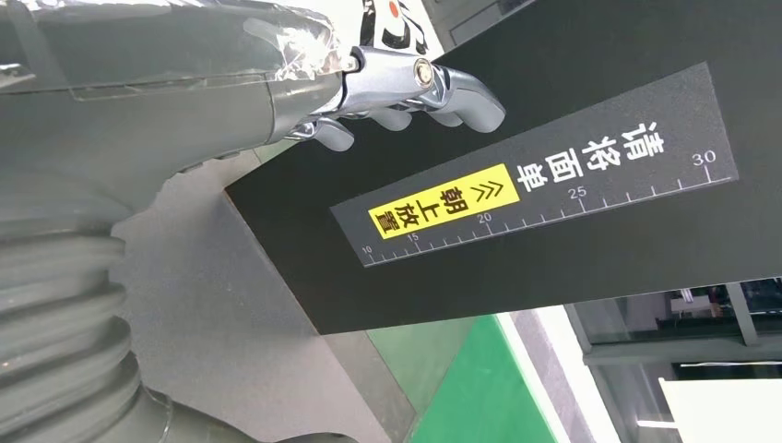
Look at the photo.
- Once the image is turned upside down by a half-turn rotation, is the yellow label at 481,191 on the left or right of the ruler label at 639,149?
- right
- If things can only be pushed leftward in the camera's view, which of the ruler label at 639,149 or the yellow label at 481,191 should be pushed to widen the gap between them?
- the yellow label
